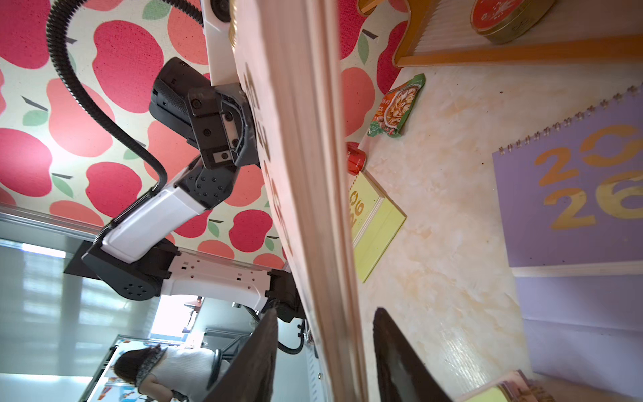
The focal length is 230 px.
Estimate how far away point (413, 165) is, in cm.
42.6
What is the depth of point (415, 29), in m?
0.531
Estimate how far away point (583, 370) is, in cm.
17.6
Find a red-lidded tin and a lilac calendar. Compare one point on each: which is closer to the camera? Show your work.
Red-lidded tin: at (501, 18), depth ≈ 30.1 cm
Lilac calendar: at (570, 173), depth ≈ 21.8 cm
Comparison: 21.8 < 30.1
Answer: lilac calendar
